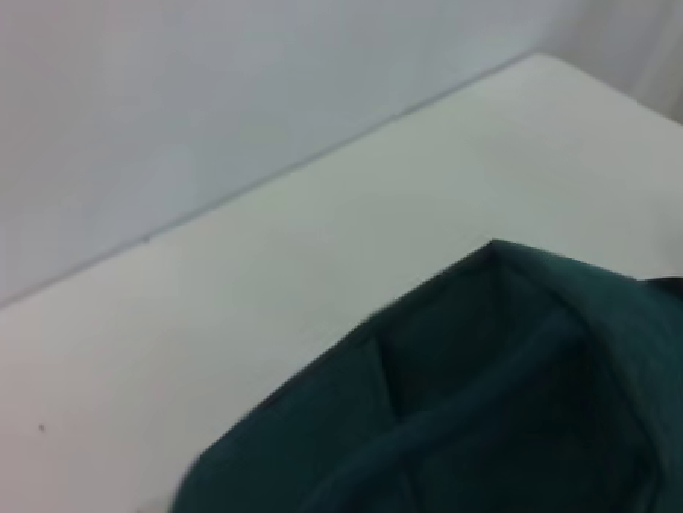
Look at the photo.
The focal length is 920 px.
Out of the spot at pixel x=377, y=151 and the spot at pixel x=519, y=90, the one further from the camera is the spot at pixel x=519, y=90.
The depth of the spot at pixel x=14, y=35 is 36cm.
The range from the camera to the spot at pixel x=422, y=178 is 64cm.
Measured point to point, the spot at pixel x=504, y=103 and the spot at pixel x=519, y=90 are 4cm apart.
